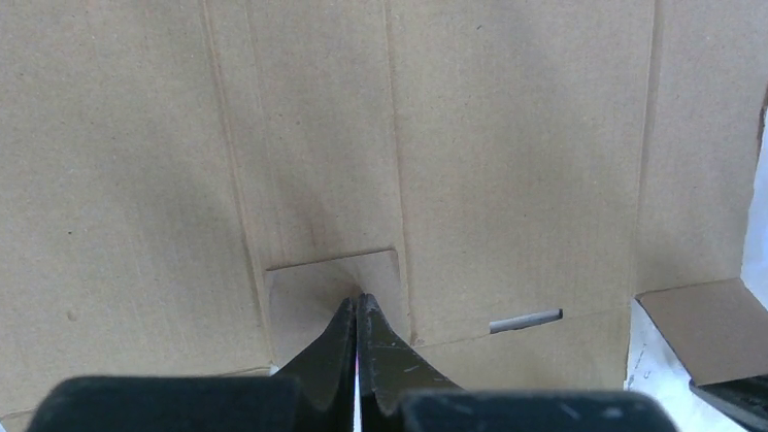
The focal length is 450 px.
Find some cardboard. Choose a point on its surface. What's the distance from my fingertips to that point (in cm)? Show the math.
Where the fingertips would meet: pixel (358, 305), depth: about 14.9 cm
Cardboard: pixel (726, 337), depth: about 17.0 cm
Ahead = object depth - fingertip depth = 17.0 - 14.9 = 2.1 cm
Right of the fingertips: about 14.2 cm
Down from the fingertips: about 1.6 cm
Total distance = sqrt(ahead^2 + right^2 + down^2) = sqrt(2.1^2 + 14.2^2 + 1.6^2) = 14.4 cm
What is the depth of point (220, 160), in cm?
12.9
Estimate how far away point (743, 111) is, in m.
0.16
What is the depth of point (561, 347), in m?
0.17
